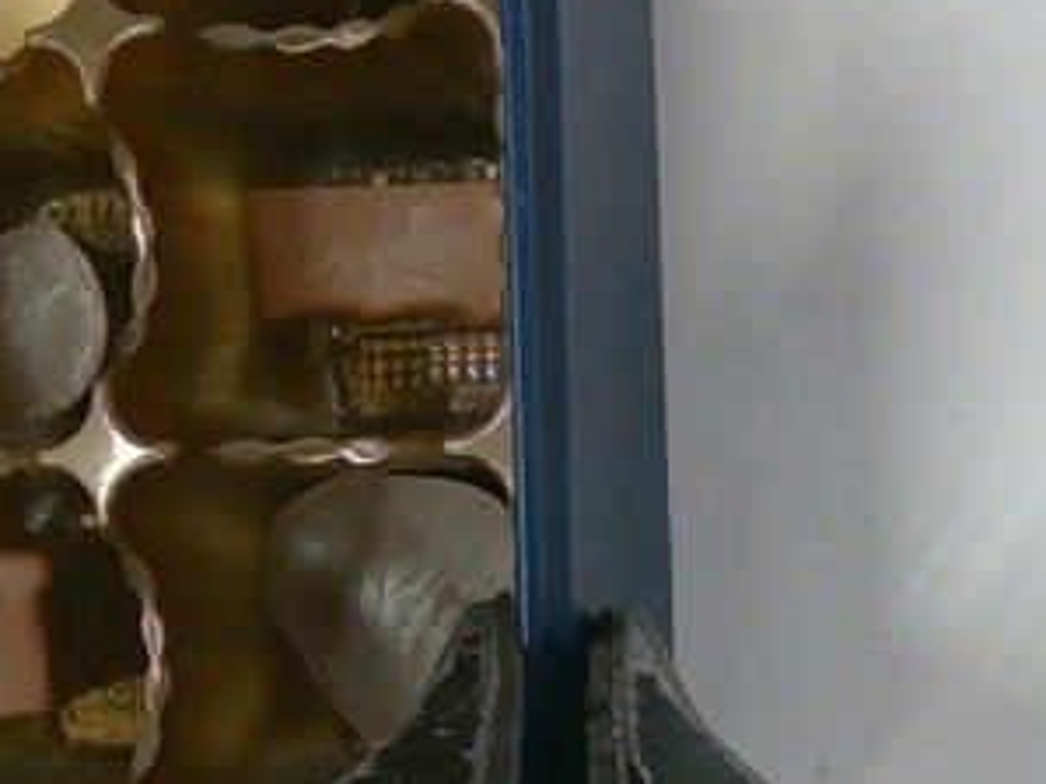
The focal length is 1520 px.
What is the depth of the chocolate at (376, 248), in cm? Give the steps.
Real size ≈ 1.5 cm
Opposite edges: (376, 187), (376, 320)
Size in pixels = 320 − 187 = 133 px
Distance = focal length × real size ÷ size in pixels = 1520 × 1.5 ÷ 133 = 17.1 cm
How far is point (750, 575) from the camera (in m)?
0.183
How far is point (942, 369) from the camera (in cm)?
17.7
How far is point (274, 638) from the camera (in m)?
0.165
